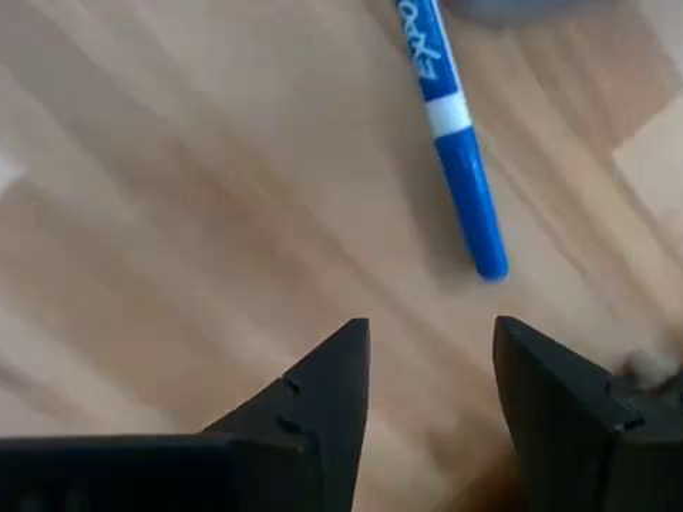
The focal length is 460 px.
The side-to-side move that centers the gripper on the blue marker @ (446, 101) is 0.2 inches right.
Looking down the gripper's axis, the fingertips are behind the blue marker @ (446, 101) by 1.7 inches.
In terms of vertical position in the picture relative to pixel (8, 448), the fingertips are further up.
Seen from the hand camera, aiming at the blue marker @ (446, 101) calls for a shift up.
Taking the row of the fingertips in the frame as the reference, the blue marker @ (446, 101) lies above it.
